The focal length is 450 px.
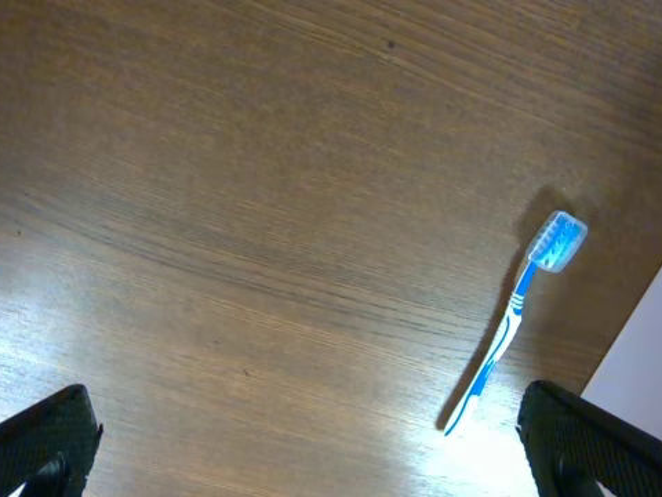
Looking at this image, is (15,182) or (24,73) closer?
(24,73)

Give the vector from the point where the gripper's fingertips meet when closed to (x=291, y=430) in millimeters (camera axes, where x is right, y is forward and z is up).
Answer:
(-26, 250, -107)

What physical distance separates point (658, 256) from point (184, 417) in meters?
0.355

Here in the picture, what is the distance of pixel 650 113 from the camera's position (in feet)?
0.895

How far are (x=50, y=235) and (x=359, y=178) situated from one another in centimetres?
21.0

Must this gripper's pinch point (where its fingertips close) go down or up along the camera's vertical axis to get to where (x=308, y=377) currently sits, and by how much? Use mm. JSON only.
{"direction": "down", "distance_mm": 61}

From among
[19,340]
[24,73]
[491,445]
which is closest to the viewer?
[24,73]

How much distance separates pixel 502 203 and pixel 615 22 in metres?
0.116

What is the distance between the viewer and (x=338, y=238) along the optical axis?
0.970ft

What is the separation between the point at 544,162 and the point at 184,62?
0.743 ft

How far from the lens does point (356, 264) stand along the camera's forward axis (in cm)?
30.2

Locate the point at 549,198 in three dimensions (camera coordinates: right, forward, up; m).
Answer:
(0.138, 0.289, 0.032)

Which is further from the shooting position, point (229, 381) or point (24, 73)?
point (229, 381)

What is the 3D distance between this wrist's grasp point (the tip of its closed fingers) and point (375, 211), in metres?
0.206

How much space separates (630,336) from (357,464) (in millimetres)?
220

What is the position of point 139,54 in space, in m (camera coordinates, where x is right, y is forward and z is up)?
(-0.113, 0.258, 0.114)

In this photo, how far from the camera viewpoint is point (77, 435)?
0.086 meters

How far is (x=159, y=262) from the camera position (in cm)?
29.9

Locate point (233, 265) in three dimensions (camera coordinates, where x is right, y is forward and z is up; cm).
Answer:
(-6.6, 30.1, -1.2)

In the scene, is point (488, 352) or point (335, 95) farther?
point (488, 352)

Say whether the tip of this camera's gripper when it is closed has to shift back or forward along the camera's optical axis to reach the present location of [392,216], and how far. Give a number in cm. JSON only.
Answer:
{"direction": "forward", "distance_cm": 19.6}

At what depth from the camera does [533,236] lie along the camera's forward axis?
0.297 m

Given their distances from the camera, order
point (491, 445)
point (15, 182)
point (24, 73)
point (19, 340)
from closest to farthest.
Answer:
point (24, 73), point (15, 182), point (19, 340), point (491, 445)

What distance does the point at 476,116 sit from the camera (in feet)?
0.892

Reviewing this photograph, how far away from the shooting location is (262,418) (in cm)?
34.1

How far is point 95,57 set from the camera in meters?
0.258
